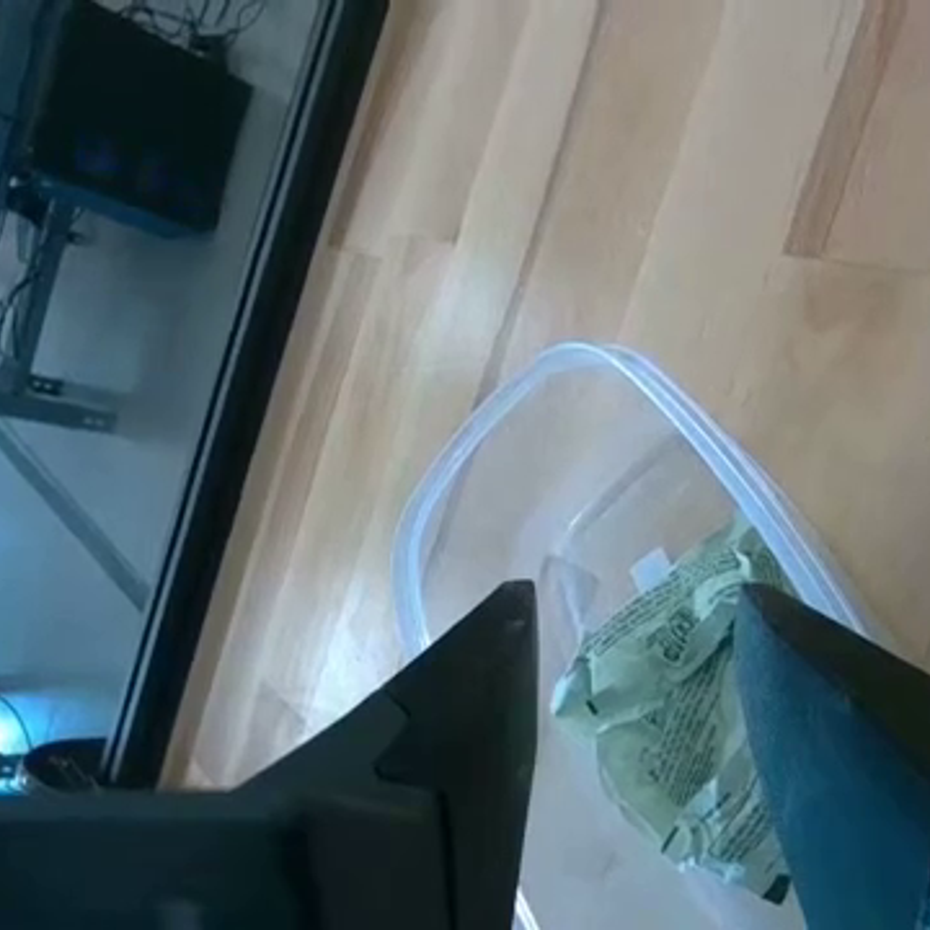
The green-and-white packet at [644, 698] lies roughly 6.4 centimetres from the fingertips.
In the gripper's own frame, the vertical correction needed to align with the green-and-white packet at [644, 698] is 4.4 centimetres down.
